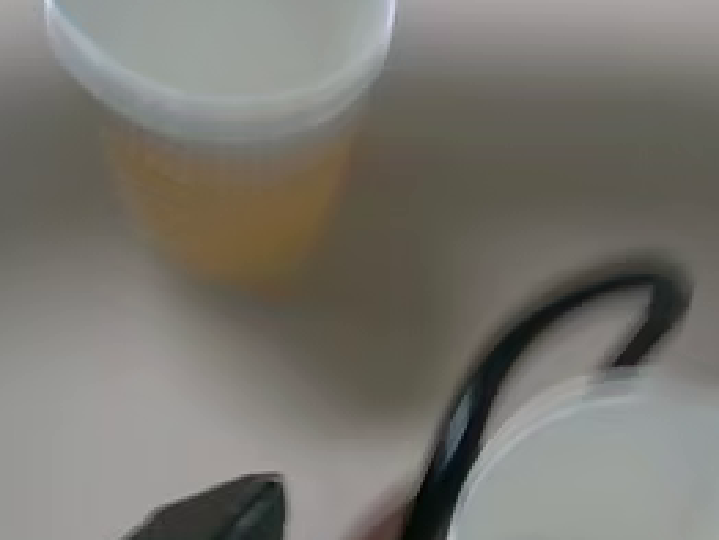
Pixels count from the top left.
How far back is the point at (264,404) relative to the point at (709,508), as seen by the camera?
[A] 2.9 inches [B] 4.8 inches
A
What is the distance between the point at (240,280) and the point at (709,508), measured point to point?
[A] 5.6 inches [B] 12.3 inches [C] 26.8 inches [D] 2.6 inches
A
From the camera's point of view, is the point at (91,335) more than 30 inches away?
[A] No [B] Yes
A
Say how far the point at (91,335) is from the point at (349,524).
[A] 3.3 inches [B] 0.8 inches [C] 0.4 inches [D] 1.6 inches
A
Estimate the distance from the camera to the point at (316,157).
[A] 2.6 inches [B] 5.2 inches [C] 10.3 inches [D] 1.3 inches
C
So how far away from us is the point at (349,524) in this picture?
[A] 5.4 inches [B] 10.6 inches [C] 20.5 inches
B
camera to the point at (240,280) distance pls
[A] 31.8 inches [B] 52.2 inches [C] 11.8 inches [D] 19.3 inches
C
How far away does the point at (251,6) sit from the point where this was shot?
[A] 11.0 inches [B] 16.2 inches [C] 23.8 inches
A
